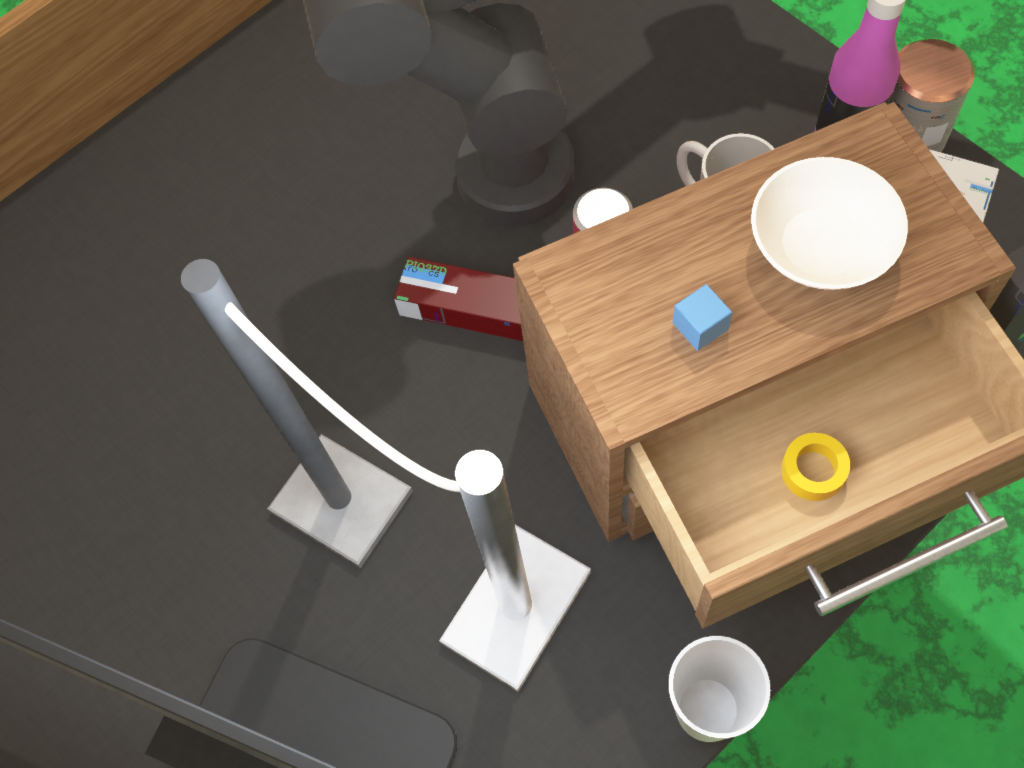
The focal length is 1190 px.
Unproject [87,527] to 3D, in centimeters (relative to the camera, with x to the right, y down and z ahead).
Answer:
(-39.3, 13.3, 110.2)

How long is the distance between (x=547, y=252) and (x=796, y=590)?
14.66 inches

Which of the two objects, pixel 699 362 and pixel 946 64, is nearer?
pixel 699 362

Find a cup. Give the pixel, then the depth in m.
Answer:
(718,688), 1.000 m

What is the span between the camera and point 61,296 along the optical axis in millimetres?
1207

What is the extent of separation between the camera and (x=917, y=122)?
1.13 metres

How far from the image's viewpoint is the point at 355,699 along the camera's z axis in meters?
1.01

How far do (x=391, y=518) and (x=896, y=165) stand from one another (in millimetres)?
523

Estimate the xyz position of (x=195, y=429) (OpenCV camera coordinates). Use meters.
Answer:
(-0.301, 0.043, 1.136)

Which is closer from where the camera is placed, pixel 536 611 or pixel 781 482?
pixel 781 482

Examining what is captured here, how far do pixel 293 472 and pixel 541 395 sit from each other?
23.9 centimetres

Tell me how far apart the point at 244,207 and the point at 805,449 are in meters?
0.63

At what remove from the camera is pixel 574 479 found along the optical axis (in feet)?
3.57

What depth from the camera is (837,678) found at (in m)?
1.62

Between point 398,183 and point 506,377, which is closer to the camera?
point 506,377

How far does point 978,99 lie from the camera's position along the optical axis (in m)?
1.99

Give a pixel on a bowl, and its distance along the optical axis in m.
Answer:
(829,223), 0.912 m

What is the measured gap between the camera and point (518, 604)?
3.207 ft

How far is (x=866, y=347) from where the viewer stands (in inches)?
38.87
